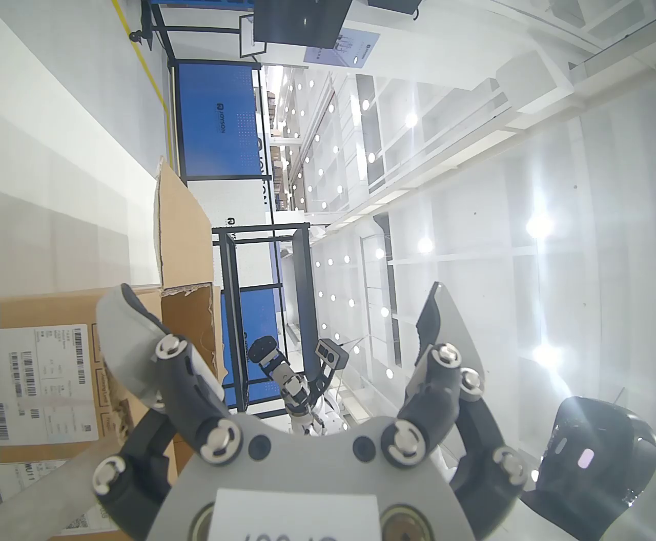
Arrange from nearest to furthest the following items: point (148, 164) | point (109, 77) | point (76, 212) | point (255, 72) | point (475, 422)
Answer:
point (475, 422), point (76, 212), point (109, 77), point (148, 164), point (255, 72)

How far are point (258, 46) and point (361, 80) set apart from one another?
7.377ft

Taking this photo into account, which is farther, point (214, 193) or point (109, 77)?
point (214, 193)

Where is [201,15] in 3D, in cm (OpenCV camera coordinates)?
(-114.4, -266.9, 229.0)

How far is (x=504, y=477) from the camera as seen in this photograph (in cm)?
6.0

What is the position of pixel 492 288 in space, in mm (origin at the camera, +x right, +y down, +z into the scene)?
(2059, 153, 2743)

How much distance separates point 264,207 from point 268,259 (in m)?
0.69

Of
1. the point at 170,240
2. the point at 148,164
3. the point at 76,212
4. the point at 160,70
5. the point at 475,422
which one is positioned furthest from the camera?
the point at 160,70

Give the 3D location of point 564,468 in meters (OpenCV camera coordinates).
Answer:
(0.473, 0.364, 0.403)

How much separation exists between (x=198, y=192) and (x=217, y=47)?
1.78 meters

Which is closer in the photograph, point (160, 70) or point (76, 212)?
point (76, 212)

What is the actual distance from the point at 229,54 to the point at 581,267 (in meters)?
4.38

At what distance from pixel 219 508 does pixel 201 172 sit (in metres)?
3.54

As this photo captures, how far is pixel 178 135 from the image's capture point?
2.94 m

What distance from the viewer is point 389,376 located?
513.9 centimetres

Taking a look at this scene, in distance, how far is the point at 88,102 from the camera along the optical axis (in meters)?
1.29

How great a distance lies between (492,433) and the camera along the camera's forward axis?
0.07 meters

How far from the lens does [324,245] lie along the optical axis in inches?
267.01

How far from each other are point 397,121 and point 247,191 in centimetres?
291.4

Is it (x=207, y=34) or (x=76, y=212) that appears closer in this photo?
(x=76, y=212)

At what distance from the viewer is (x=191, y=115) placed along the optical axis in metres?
2.97

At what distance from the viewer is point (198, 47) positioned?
277.8cm

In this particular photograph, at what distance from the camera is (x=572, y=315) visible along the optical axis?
75.84 inches
